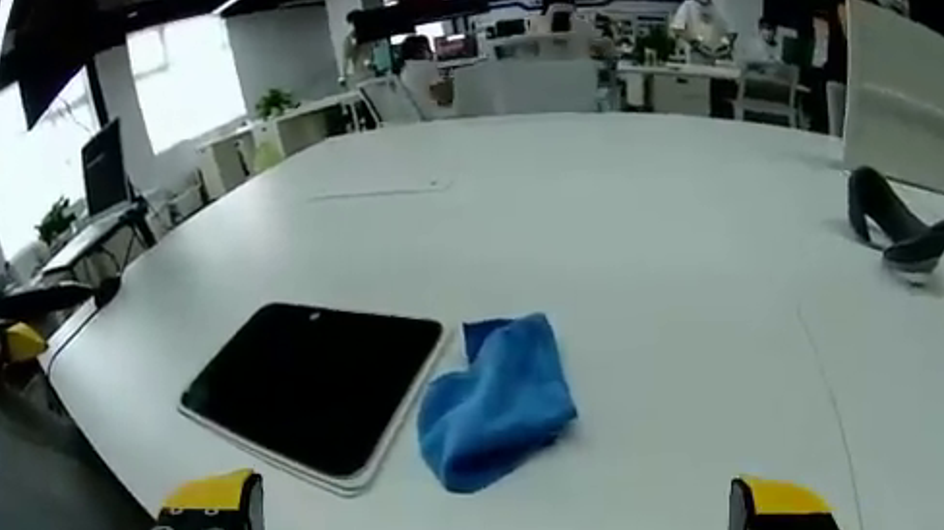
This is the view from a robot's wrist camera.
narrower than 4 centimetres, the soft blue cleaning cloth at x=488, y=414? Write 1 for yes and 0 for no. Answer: 0
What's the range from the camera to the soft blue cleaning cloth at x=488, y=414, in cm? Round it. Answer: 23 centimetres
